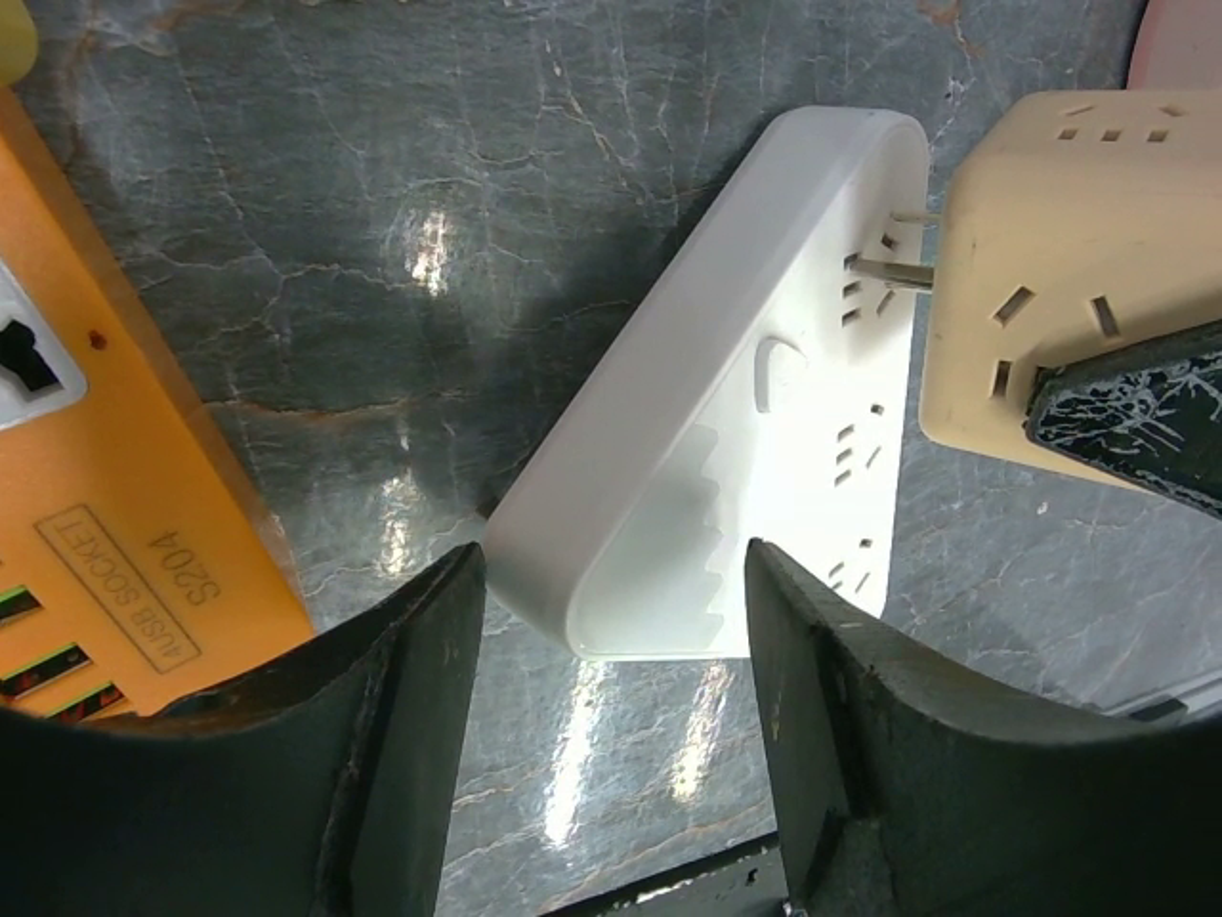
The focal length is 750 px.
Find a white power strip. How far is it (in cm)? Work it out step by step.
Location: (739, 415)
Opposite edges: (675, 657), (724, 191)
Size in pixels = √((724 − 675)² + (657 − 191)²) = 469 px
Physical size ≈ 10.1 cm
Distance = focal length × physical size ÷ size in pixels = 750 × 10.1 ÷ 469 = 16.2 cm
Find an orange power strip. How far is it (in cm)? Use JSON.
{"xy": [146, 593], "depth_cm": 11.7}
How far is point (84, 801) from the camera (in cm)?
4.2
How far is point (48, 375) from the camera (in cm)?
9.9
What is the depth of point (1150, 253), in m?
0.109
